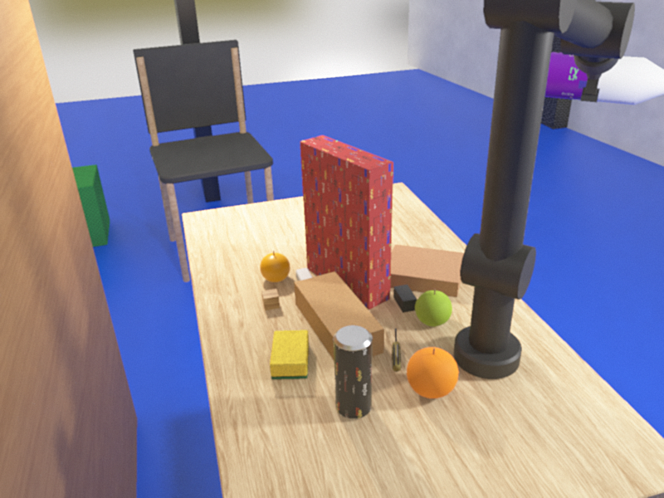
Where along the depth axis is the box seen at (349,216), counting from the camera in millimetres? 1031
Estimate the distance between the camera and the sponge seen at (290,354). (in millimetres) 926
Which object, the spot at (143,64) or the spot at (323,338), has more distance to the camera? spot at (143,64)
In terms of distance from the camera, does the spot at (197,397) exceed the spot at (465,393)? Yes
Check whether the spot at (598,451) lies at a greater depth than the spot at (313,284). No
